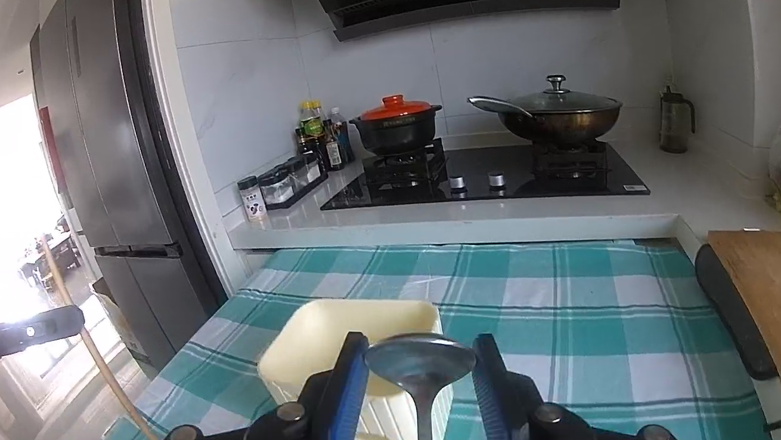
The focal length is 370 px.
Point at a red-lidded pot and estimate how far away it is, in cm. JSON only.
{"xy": [400, 126], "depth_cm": 87.8}
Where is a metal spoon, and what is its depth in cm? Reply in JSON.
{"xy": [420, 363], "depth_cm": 11.4}
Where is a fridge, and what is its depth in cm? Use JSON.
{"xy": [161, 285], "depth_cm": 101.8}
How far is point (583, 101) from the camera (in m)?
0.725
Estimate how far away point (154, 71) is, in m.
0.617
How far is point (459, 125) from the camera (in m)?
1.173
